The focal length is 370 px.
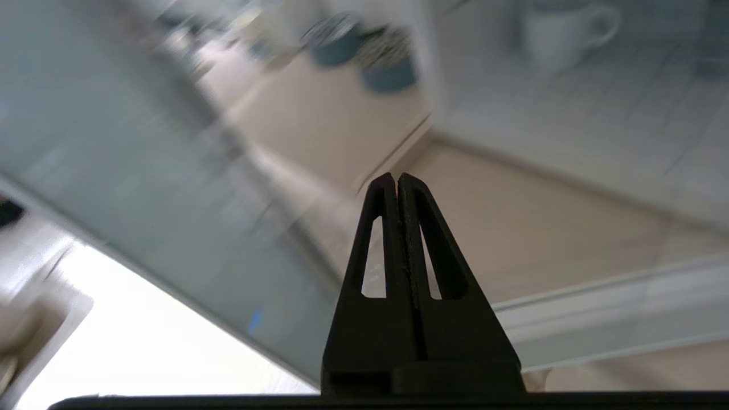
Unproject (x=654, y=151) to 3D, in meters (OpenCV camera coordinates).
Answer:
(0.260, -0.047, 0.328)

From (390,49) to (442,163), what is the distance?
10.11 inches

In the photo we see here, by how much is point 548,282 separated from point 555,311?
2.7 cm

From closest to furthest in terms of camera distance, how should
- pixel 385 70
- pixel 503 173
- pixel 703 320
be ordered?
1. pixel 703 320
2. pixel 503 173
3. pixel 385 70

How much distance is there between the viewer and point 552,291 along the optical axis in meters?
0.336

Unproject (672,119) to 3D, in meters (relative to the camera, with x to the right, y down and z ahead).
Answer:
(0.286, -0.079, 0.339)

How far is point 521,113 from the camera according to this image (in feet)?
1.356

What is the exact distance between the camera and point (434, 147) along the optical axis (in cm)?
50.1

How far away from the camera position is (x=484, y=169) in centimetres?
44.8

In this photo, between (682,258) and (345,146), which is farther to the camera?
(345,146)

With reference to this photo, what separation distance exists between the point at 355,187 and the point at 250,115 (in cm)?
36.3

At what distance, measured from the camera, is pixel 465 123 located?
17.53 inches

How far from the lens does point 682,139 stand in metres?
0.324

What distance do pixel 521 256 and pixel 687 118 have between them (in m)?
0.194

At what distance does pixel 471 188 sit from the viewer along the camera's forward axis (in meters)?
0.438

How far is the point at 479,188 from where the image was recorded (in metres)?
0.434

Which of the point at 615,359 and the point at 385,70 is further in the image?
the point at 385,70

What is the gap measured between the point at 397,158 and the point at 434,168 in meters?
0.049

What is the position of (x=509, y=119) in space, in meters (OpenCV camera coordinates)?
(0.162, -0.095, 0.415)

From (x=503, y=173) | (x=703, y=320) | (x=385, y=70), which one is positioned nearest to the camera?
(x=703, y=320)

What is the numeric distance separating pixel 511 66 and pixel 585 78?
0.090 metres

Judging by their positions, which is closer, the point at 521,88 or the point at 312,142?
the point at 521,88

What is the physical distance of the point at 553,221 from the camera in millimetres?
376
